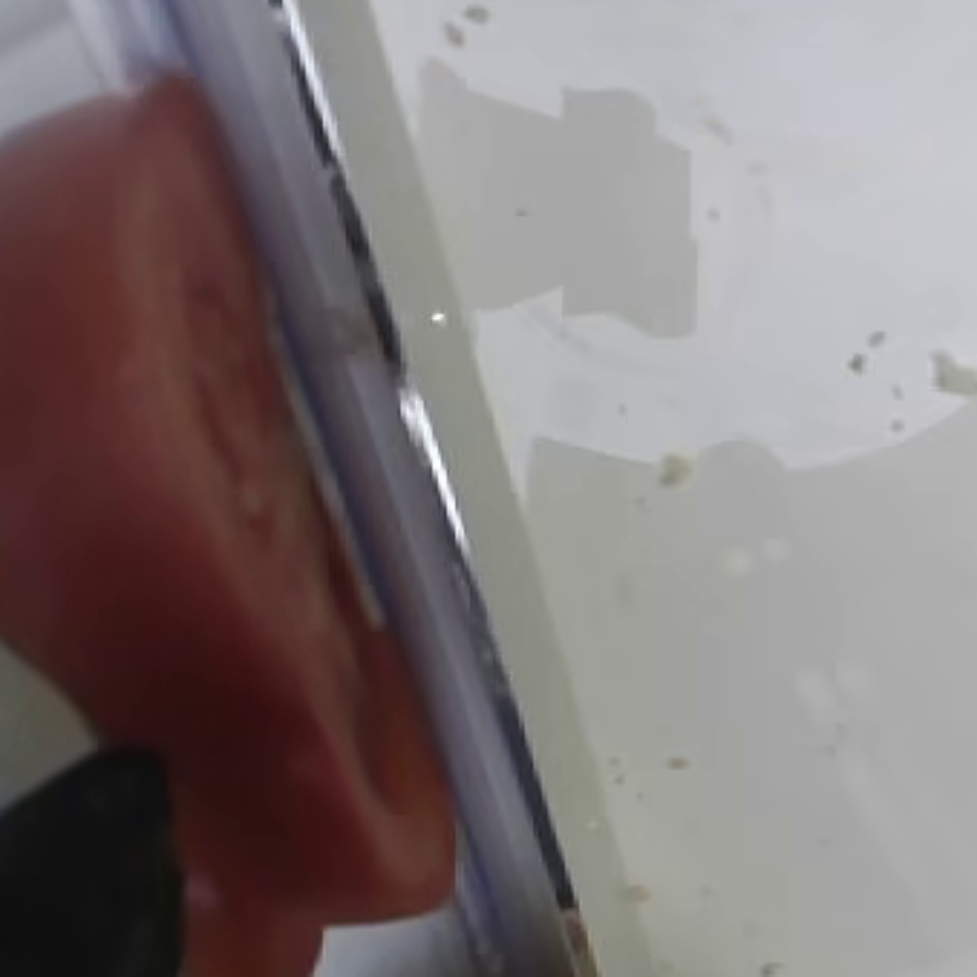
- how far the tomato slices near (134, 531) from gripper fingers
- 51mm
